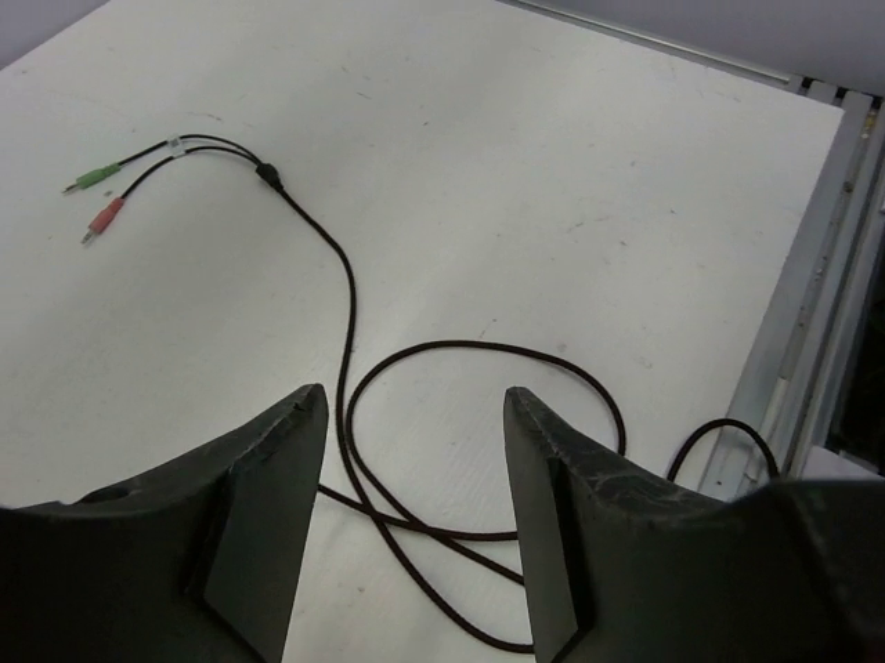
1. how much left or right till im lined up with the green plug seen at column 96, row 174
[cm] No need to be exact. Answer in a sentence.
Seen from the wrist camera, the green plug seen at column 96, row 174 is offset from the fingertips by 27 centimeters left.
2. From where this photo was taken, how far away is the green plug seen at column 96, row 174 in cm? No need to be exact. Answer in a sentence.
In camera coordinates, the green plug seen at column 96, row 174 has a depth of 44 centimeters.
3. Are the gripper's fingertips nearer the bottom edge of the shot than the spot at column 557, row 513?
No.
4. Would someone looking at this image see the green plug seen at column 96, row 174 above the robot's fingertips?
Yes.
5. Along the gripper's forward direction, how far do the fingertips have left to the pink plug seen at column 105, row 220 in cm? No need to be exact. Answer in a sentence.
The remaining forward travel before the fingers are even with the pink plug seen at column 105, row 220 is 25 centimeters.
